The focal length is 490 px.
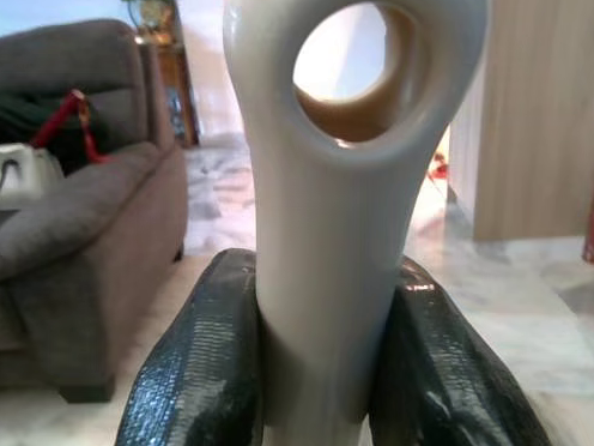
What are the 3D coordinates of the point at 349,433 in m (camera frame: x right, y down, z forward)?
(0.009, 0.037, 0.086)

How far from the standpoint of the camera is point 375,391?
8.2 centimetres

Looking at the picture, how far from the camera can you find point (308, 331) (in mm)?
69

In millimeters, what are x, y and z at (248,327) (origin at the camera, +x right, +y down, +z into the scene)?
(-6, 14, 63)

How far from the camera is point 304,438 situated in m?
0.08

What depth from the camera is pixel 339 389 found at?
0.08 m

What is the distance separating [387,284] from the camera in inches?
2.74

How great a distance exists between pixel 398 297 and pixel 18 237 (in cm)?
106.1

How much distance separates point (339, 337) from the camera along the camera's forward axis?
0.07 metres

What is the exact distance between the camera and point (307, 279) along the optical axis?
0.07 meters

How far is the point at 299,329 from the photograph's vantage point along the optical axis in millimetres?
69

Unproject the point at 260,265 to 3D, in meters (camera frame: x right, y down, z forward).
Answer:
(-0.005, 0.006, 0.070)

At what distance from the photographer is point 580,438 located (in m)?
1.04
